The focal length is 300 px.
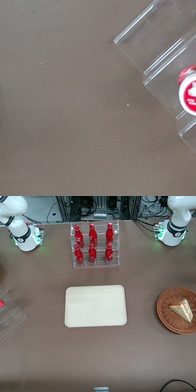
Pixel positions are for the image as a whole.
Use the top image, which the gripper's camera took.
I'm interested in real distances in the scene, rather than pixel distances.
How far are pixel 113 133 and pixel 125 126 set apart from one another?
29 millimetres

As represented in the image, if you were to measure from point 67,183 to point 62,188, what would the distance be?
0.054 ft

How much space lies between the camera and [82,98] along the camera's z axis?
1.887 ft

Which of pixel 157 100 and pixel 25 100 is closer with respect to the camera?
pixel 157 100

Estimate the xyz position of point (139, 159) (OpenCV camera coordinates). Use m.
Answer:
(0.082, 0.122, 0.584)

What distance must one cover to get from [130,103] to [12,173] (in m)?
0.288

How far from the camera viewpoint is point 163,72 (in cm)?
52.0

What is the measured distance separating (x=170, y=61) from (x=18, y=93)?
29.4 centimetres

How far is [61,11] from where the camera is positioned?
0.540 meters

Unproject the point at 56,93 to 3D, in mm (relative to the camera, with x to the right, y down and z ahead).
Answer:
(-76, -9, 583)

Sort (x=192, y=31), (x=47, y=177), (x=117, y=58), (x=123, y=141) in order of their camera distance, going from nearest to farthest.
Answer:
(x=192, y=31) < (x=117, y=58) < (x=123, y=141) < (x=47, y=177)

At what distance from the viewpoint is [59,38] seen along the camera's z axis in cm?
55.3

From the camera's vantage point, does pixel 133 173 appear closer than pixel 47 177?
Yes

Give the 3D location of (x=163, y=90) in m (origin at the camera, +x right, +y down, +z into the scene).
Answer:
(0.117, -0.013, 0.526)

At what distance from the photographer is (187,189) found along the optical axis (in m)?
0.580

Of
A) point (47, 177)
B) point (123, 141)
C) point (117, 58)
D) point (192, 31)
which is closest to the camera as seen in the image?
point (192, 31)

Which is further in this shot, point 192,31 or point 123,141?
point 123,141

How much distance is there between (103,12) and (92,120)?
0.664 feet

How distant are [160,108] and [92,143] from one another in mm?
151

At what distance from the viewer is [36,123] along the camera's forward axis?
1.996 feet

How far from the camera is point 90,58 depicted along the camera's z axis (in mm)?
551

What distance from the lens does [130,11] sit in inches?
20.16

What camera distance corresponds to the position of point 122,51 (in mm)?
534
